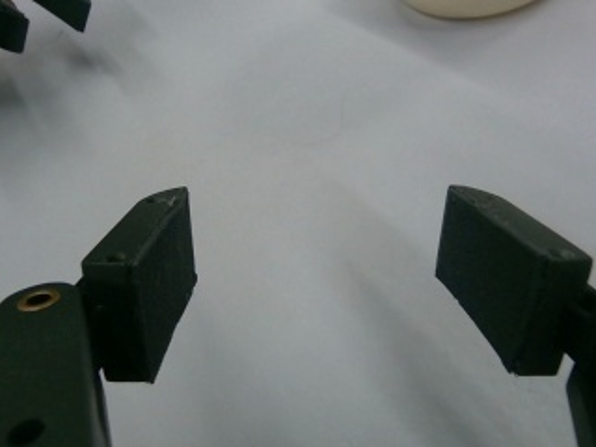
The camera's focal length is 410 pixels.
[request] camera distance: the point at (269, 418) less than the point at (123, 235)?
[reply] Nope
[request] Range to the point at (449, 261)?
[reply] About 10.3 centimeters
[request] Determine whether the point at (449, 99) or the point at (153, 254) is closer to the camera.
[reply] The point at (153, 254)
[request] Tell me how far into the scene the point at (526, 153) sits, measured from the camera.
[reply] About 17.3 centimeters
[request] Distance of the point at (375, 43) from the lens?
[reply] About 23.4 centimeters
